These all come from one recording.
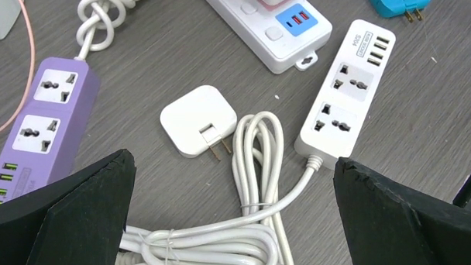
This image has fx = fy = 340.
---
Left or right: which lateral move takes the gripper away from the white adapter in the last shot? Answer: Left.
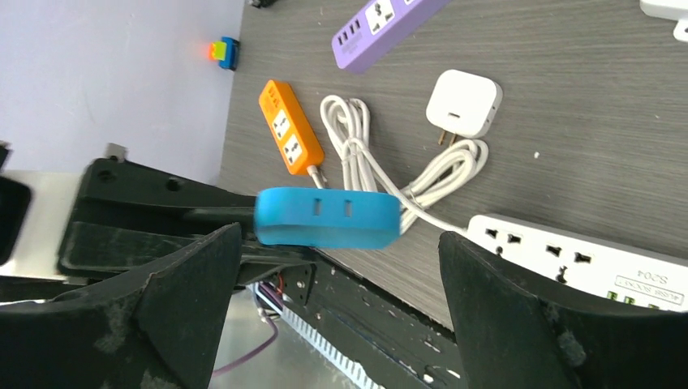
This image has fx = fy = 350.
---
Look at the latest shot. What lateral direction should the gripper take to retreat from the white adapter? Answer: Left.
